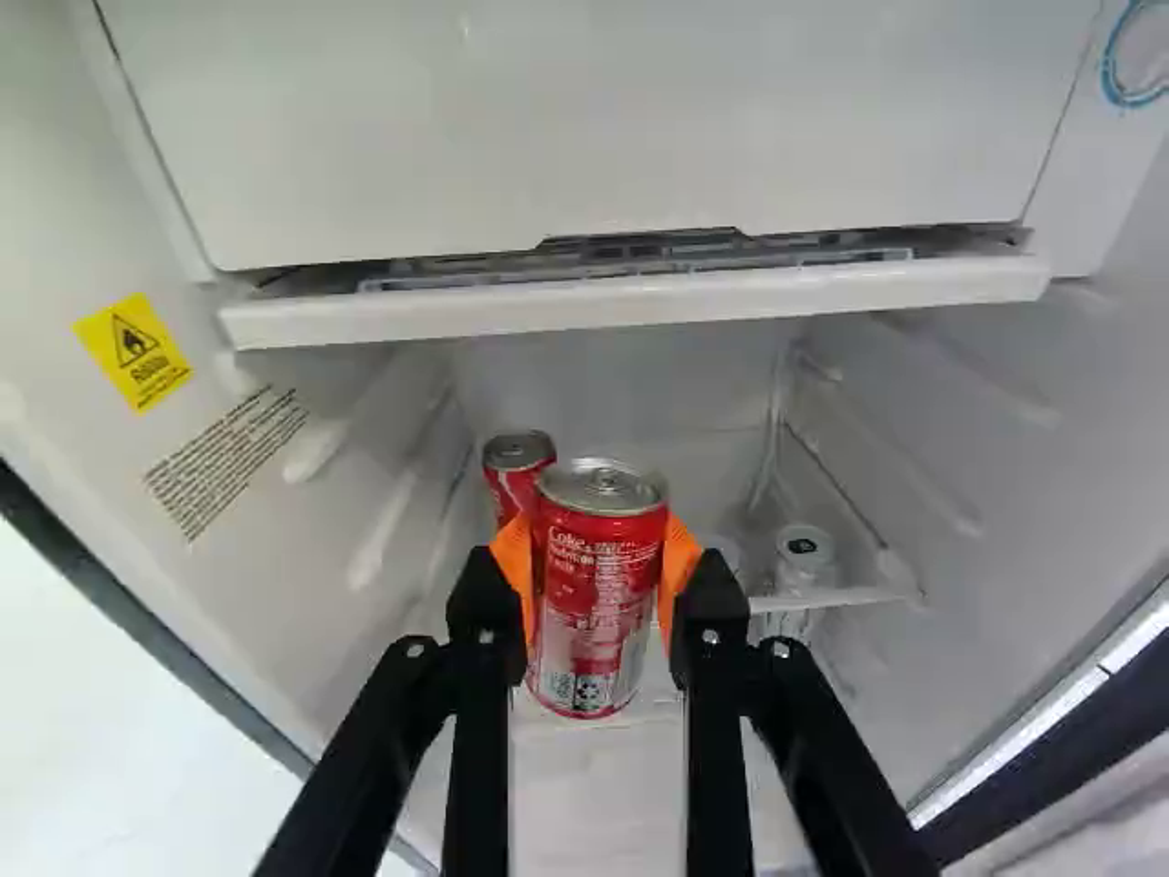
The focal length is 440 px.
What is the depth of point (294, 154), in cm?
14.1
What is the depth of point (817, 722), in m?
0.103
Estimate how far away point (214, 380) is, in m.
0.175
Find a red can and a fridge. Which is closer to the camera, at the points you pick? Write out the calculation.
Red can: at (598, 534), depth ≈ 15.8 cm
Fridge: at (822, 260), depth ≈ 18.0 cm
Compare the depths: 15.8 < 18.0
Closer: red can
